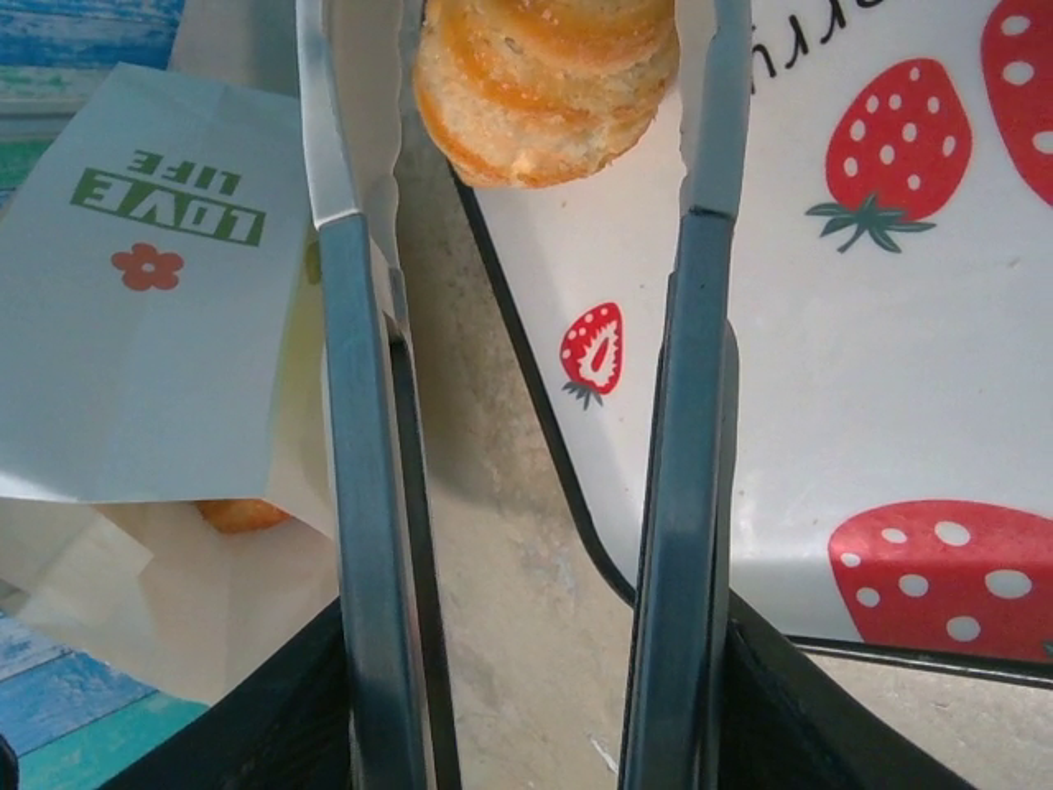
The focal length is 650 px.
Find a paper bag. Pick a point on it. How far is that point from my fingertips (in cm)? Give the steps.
Where the fingertips would meet: pixel (536, 611), depth ≈ 9.6 cm
Paper bag: pixel (162, 300), depth ≈ 24.8 cm
Forward = object depth − fingertip depth = 24.8 − 9.6 = 15.2 cm
Right of the fingertips ≈ -14.3 cm
Down from the fingertips ≈ -6.8 cm
Distance = √(forward² + right² + down²) = √(15.2² + (-14.3)² + (-6.8)²) = 21.9 cm
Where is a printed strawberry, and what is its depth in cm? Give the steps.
Location: (900, 144)
Opposite edges: (837, 125), (951, 194)
Apparent size = √((951 − 837)² + (194 − 125)²) = 133 px
Real size ≈ 3.1 cm
Distance from the camera = focal length × real size ÷ apparent size = 650 × 3.1 ÷ 133 = 15.2 cm
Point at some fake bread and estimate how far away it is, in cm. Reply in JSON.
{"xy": [553, 107], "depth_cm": 15.0}
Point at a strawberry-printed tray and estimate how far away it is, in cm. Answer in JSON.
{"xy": [894, 264], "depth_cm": 15.7}
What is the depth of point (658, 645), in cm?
7.2
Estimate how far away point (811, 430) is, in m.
0.186
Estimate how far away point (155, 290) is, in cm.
24.9
